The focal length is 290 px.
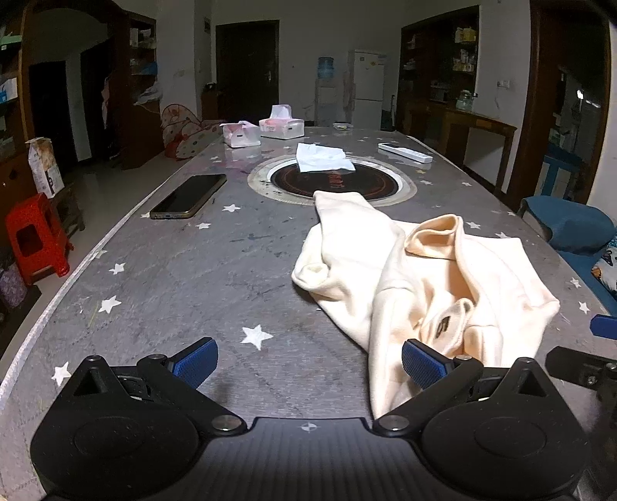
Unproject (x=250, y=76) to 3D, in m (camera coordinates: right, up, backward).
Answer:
(-1.002, 3.218, -3.892)

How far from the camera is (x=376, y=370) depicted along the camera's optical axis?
0.165m

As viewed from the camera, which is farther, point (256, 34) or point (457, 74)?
point (256, 34)

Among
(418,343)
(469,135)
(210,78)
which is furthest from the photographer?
(210,78)

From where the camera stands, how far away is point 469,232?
1.191 feet

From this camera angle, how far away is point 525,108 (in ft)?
5.196

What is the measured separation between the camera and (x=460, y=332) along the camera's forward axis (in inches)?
6.16

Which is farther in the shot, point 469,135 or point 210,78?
point 210,78

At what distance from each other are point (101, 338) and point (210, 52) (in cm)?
510.5

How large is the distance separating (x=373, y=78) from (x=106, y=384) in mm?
4805

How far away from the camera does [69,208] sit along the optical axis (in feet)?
5.295

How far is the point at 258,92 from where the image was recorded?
160.02 inches

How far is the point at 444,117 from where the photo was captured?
1789 millimetres

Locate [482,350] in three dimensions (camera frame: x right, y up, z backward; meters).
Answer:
(0.104, -0.048, -0.146)

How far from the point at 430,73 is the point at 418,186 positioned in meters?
4.024

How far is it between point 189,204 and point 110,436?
39.8 cm

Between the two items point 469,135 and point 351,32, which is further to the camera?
point 351,32

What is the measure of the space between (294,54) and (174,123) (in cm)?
225.3

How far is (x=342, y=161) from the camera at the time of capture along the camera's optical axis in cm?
59.3

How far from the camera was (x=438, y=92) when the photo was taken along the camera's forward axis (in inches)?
124.49

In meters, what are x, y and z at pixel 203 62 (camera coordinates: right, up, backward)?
(-1.641, 3.181, -3.296)

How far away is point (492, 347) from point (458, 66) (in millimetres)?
3773

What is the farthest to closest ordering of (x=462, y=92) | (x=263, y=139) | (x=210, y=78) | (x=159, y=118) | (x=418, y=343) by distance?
(x=210, y=78) > (x=159, y=118) > (x=462, y=92) > (x=263, y=139) > (x=418, y=343)
